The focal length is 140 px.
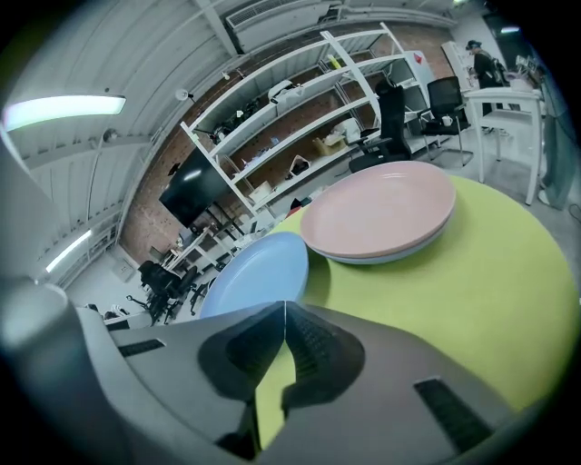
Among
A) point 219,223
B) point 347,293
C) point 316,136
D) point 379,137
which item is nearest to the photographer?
point 347,293

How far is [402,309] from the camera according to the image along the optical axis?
0.099 metres

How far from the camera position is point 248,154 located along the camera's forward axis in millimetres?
1899

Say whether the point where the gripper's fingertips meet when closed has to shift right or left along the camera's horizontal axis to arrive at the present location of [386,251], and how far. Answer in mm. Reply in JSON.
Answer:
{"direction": "right", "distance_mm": 101}

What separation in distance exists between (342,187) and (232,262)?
32.0 centimetres

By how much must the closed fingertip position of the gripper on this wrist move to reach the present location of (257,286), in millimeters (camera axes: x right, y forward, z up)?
(-50, 145, -45)

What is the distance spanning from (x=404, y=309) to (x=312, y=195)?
170.5cm

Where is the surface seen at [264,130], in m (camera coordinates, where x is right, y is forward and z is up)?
(-0.335, 1.729, 1.558)

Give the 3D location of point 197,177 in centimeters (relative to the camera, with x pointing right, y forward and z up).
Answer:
(-123.2, 160.6, 79.4)

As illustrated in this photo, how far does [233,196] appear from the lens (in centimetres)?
224.1

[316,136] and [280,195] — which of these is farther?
[280,195]

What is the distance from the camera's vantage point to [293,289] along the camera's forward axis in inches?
7.65

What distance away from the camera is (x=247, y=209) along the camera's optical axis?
92.98 inches

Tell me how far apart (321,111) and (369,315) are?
244.0cm

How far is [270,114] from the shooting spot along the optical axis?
1.353m

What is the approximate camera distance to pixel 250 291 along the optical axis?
25.1 cm

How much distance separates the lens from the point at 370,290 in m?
0.133

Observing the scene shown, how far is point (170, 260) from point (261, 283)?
11.438ft

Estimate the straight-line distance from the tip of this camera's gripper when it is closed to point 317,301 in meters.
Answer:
0.081

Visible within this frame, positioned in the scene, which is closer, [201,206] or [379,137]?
[379,137]

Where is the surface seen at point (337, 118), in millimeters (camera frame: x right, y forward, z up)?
(746, 1613, 1744)

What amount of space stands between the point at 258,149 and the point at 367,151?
1509 mm

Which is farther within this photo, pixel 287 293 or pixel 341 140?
pixel 341 140

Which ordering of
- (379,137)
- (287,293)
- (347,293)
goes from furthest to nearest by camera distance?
(379,137) > (287,293) > (347,293)

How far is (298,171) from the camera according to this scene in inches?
61.29

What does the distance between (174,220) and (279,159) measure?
2.461 meters

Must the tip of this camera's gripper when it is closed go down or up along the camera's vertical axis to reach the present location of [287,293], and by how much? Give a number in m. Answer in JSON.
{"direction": "down", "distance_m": 0.034}
